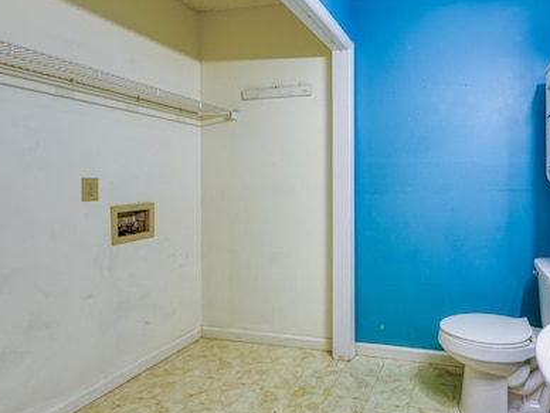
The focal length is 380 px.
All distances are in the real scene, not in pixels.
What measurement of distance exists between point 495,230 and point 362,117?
1087 mm

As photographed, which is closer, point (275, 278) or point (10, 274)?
point (10, 274)

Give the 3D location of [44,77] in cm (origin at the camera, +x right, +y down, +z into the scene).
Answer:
(-102, -59, 192)

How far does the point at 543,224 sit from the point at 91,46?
104 inches

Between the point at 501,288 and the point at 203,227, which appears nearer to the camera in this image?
the point at 501,288

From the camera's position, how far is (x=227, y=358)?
2637mm

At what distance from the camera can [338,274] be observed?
2.43 meters

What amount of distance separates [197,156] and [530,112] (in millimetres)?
2231

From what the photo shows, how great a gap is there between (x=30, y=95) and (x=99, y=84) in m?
0.32

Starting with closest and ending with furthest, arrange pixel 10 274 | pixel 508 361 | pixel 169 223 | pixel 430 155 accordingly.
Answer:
1. pixel 508 361
2. pixel 10 274
3. pixel 430 155
4. pixel 169 223

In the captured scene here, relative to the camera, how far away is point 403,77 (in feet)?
7.48

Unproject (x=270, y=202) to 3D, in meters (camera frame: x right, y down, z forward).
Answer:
(-0.01, -0.04, 2.73)

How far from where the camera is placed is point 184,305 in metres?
2.85

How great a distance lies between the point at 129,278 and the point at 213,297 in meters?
0.70

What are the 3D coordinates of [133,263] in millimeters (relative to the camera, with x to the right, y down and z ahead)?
(-798, 325, 2450)

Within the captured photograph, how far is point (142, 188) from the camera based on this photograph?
2474 millimetres

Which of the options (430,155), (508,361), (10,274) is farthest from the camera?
(430,155)

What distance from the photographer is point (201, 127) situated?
290cm

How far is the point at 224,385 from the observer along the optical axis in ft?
7.52

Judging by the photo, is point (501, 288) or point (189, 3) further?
point (189, 3)

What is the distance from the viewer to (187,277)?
2.86 m

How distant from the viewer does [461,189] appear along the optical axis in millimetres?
2160

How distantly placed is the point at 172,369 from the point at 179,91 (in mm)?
1787
